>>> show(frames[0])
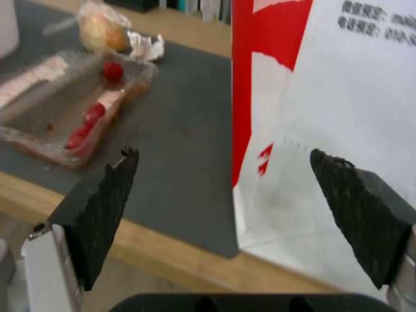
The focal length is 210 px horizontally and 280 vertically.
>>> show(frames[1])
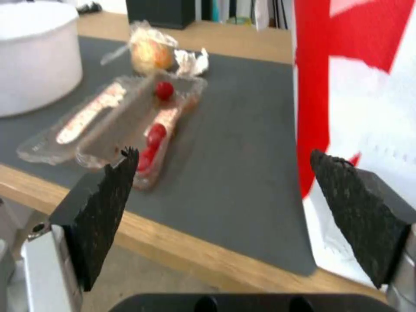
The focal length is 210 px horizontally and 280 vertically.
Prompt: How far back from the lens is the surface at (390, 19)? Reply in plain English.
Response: Approximately 4.7 inches.

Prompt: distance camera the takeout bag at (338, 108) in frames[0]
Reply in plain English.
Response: It's about 5.2 inches away.

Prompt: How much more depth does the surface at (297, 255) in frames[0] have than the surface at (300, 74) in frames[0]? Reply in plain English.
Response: Depth difference is 1.9 inches.

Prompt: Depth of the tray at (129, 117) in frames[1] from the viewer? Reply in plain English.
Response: It's roughly 12.8 inches from the lens.

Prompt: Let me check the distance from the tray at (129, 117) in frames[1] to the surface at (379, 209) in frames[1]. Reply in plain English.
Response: ~12.3 inches

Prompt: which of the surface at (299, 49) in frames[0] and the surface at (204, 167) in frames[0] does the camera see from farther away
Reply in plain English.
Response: The surface at (204, 167) in frames[0] is further.

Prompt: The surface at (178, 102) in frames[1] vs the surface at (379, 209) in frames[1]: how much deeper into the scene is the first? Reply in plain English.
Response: I'd say 11.4 inches.

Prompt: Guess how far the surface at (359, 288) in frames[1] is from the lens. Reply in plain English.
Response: Maybe 7.0 inches.

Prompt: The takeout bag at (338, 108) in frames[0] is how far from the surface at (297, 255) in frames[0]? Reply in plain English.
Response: Best guess: 4.0 inches.

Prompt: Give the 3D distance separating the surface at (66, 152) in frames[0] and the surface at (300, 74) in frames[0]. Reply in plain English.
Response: Roughly 8.6 inches.

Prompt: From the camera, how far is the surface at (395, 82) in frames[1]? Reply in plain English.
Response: About 4.9 inches from the camera.

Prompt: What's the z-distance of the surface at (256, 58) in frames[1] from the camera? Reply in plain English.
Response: Close to 20.2 inches.

